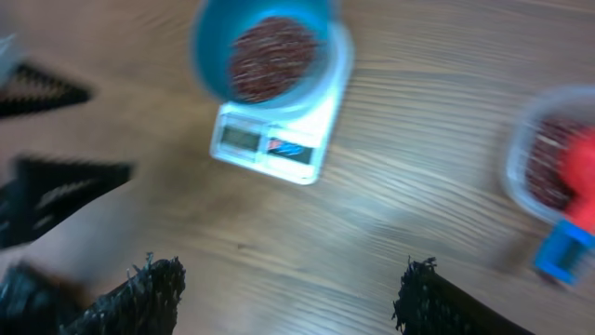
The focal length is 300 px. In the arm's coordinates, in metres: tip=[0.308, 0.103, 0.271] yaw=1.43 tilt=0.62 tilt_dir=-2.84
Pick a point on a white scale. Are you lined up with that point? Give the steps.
White scale: pixel (275, 145)
Going straight down, the gripper lands at: (364, 224)
Gap right in the image ~ -0.109 m
Gap up in the image ~ 0.098 m
Image right, in the arm's axes = (cos(yaw), sin(yaw)) = (cos(1.43), sin(1.43)) = (0.140, 0.990)
Image up, in the arm's axes = (-sin(yaw), cos(yaw)) = (-0.990, 0.140)
Move = gap right * image right + gap up * image up = -0.109 * (0.140, 0.990) + 0.098 * (-0.990, 0.140) = (-0.112, -0.094) m
Target = tip + move = (0.308, 0.103) + (-0.112, -0.094) = (0.196, 0.009) m
Distance to move = sqrt((-0.112)**2 + (-0.094)**2) = 0.146 m
Lined up (within 0.02 m)? 0.146 >= 0.02, so no
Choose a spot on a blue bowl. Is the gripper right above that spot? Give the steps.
Blue bowl: pixel (228, 17)
Going straight down, the gripper lands at: (364, 224)
Gap right in the image ~ -0.155 m
Gap up in the image ~ 0.254 m
Image right, in the arm's axes = (cos(yaw), sin(yaw)) = (cos(1.43), sin(1.43)) = (0.140, 0.990)
Image up, in the arm's axes = (-sin(yaw), cos(yaw)) = (-0.990, 0.140)
Move = gap right * image right + gap up * image up = -0.155 * (0.140, 0.990) + 0.254 * (-0.990, 0.140) = (-0.273, -0.118) m
Target = tip + move = (0.308, 0.103) + (-0.273, -0.118) = (0.035, -0.015) m
Distance to move = sqrt((-0.273)**2 + (-0.118)**2) = 0.297 m
Lined up (within 0.02 m)? 0.297 >= 0.02, so no
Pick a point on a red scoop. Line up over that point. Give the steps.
Red scoop: pixel (577, 167)
Going straight down, the gripper lands at: (364, 224)
Gap right in the image ~ 0.188 m
Gap up in the image ~ 0.056 m
Image right, in the arm's axes = (cos(yaw), sin(yaw)) = (cos(1.43), sin(1.43)) = (0.140, 0.990)
Image up, in the arm's axes = (-sin(yaw), cos(yaw)) = (-0.990, 0.140)
Move = gap right * image right + gap up * image up = 0.188 * (0.140, 0.990) + 0.056 * (-0.990, 0.140) = (-0.029, 0.194) m
Target = tip + move = (0.308, 0.103) + (-0.029, 0.194) = (0.279, 0.297) m
Distance to move = sqrt((-0.029)**2 + 0.194**2) = 0.196 m
Already lined up (within 0.02 m)? 0.196 >= 0.02, so no
